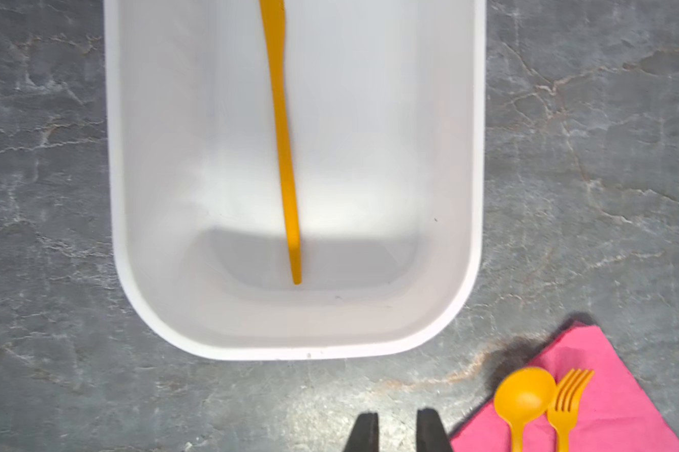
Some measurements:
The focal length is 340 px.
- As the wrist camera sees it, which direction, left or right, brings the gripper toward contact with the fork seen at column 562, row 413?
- Right
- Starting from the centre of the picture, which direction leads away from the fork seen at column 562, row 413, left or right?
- Left
